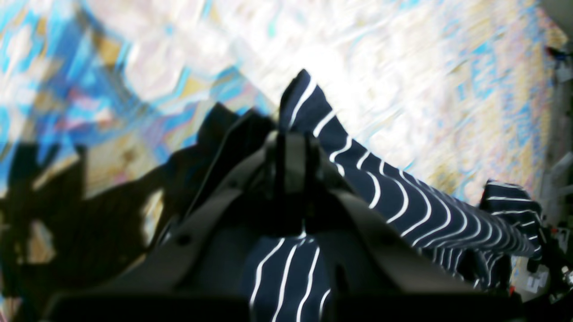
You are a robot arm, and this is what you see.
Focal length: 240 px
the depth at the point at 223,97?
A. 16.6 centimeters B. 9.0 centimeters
A.
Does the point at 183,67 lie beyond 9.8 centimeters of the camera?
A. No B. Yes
B.
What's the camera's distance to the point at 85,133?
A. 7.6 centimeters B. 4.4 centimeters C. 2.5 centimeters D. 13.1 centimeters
D.
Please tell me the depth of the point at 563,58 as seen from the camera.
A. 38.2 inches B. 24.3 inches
B.
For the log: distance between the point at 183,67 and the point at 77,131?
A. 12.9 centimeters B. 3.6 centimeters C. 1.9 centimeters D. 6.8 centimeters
D.
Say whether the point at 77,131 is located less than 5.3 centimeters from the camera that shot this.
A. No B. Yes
A.
